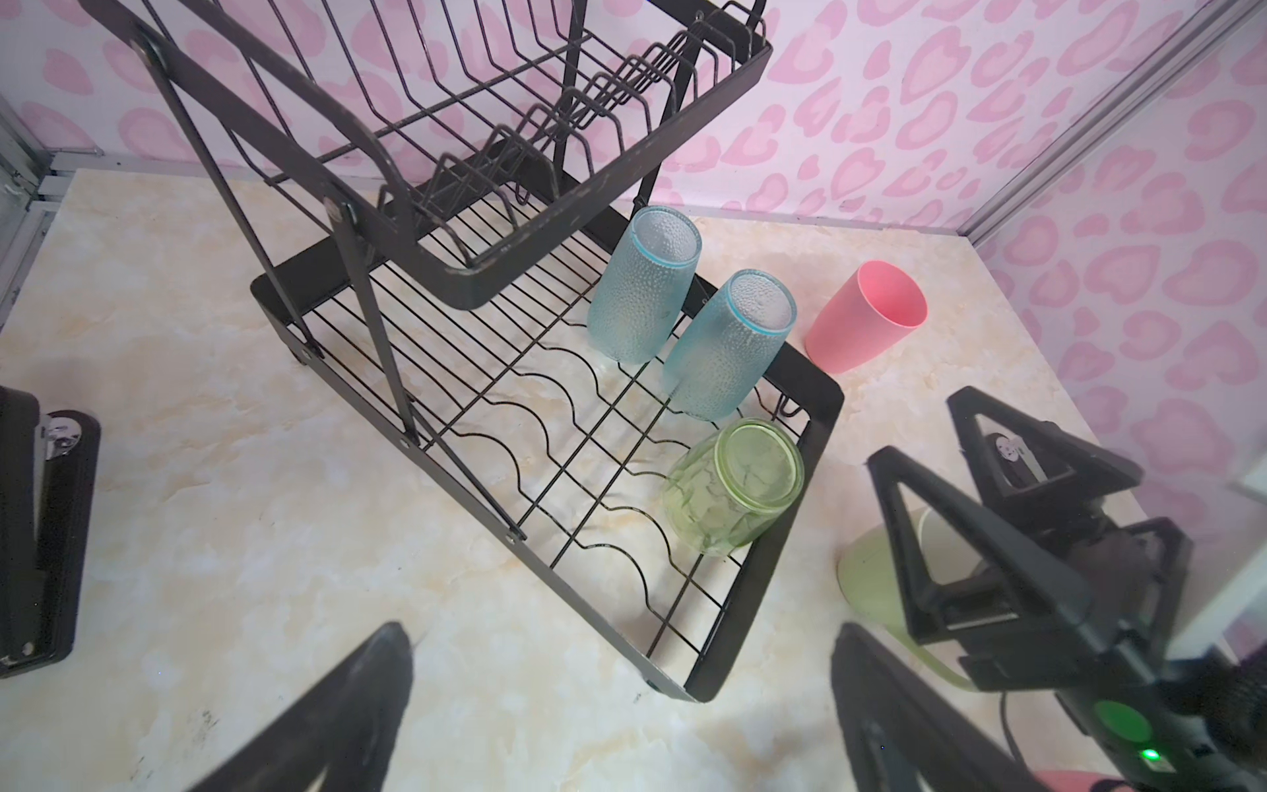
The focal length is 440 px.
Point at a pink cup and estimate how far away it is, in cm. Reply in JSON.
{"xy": [891, 295], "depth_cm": 47.2}
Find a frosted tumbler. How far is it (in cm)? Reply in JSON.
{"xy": [640, 292], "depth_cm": 34.6}
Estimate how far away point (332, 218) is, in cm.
14.9
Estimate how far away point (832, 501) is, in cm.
43.6
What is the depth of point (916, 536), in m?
0.203
